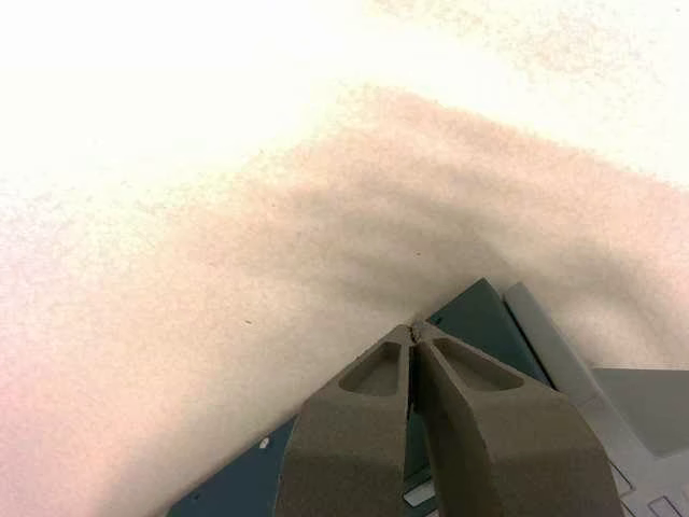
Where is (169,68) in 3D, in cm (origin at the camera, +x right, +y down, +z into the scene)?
(-6.2, -6.9, 17.0)

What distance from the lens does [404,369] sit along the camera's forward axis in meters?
0.099

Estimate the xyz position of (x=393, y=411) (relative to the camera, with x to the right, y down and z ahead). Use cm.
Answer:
(0.9, 2.7, 8.0)

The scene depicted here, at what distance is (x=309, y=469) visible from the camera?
2.78 inches

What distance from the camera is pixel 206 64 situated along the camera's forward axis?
6.62 inches

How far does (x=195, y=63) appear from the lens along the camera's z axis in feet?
0.553

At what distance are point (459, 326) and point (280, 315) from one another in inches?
3.14

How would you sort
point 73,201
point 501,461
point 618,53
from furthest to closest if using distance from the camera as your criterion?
point 73,201 > point 618,53 > point 501,461

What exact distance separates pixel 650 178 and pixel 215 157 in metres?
0.170

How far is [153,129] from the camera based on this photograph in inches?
7.03

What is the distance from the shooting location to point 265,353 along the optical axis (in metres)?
0.212

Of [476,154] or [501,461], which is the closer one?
[501,461]

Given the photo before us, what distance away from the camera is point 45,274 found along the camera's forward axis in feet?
0.675

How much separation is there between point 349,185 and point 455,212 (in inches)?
1.72

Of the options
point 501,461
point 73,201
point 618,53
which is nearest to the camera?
point 501,461

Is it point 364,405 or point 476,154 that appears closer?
point 364,405

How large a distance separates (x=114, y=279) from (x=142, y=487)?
0.396ft

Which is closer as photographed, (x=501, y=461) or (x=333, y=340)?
(x=501, y=461)

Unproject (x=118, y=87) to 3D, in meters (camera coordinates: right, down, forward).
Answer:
(-0.082, -0.062, 0.174)

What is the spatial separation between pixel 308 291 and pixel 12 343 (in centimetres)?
13.9

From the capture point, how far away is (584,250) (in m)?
0.181

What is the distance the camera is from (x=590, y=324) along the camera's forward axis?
194mm
